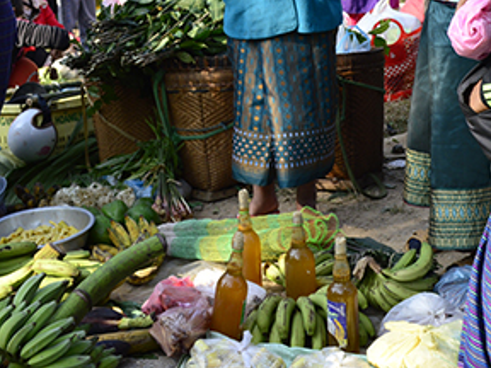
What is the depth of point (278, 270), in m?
3.902
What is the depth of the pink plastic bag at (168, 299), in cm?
357.0
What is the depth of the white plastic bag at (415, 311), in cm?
335.2
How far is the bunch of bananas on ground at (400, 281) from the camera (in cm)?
364.1
